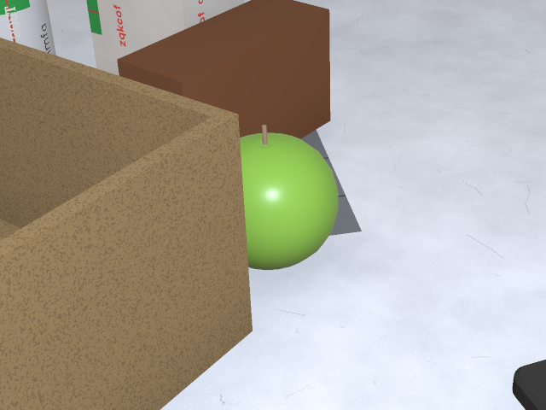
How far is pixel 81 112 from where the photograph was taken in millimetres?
462

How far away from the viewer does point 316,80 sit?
62.9cm

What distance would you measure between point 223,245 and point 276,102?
0.196m

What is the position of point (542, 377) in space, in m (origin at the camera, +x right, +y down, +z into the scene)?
(0.119, 0.076, 0.417)

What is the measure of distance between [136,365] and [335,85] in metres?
0.357

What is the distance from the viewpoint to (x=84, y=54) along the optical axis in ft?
2.545

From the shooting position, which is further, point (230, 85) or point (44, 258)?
point (230, 85)

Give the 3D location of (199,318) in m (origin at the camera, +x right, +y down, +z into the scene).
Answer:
(-0.033, 0.051, 0.429)

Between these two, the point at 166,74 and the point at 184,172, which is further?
the point at 166,74

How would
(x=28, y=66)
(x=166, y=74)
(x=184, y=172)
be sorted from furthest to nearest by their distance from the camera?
(x=166, y=74) > (x=28, y=66) > (x=184, y=172)

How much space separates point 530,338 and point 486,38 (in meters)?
0.376

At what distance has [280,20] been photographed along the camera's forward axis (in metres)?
0.602

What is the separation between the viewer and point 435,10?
0.826 meters

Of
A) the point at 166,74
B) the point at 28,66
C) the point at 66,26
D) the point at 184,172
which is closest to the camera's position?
the point at 184,172

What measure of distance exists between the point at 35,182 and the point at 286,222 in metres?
0.146

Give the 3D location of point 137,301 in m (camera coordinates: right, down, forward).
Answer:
(-0.056, 0.039, 0.389)

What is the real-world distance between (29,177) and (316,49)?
208mm

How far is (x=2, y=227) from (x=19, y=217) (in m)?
0.014

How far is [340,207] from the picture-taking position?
56.3cm

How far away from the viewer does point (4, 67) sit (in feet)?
1.595

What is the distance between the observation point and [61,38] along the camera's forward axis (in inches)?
31.73

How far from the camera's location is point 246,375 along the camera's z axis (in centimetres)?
44.3

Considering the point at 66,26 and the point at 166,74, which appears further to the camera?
the point at 66,26
